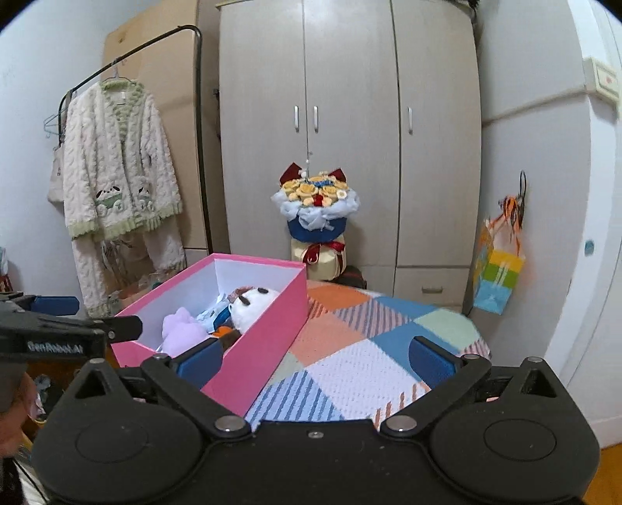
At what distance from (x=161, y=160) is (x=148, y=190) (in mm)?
141

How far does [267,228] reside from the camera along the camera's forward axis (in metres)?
1.15

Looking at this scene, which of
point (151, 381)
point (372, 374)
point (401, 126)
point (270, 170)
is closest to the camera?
point (151, 381)

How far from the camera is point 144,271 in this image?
4.528ft

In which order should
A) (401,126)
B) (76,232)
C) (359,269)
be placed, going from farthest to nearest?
(359,269), (401,126), (76,232)

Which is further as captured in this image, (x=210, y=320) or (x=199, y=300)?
(x=199, y=300)

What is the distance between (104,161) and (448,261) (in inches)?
56.04

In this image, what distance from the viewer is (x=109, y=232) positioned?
0.88 m

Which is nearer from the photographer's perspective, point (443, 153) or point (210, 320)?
point (210, 320)

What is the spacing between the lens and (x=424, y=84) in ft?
2.83

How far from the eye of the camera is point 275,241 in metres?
1.17

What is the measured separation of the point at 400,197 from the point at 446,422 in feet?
3.58

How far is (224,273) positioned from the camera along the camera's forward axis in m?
0.56

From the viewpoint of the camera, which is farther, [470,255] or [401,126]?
[470,255]

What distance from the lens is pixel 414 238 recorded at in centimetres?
110.8

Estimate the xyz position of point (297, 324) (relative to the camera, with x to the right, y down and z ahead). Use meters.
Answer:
(-0.027, 0.082, 0.481)

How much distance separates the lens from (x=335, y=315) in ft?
1.82

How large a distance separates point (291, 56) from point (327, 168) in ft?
1.56

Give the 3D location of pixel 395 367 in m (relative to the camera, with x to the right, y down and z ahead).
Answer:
(0.122, 0.139, 0.407)

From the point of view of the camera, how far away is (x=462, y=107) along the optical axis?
34.51 inches

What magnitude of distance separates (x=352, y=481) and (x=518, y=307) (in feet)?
2.95

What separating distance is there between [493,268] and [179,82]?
4.747 ft

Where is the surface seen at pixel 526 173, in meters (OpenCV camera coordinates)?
(0.637, -0.303, 0.660)
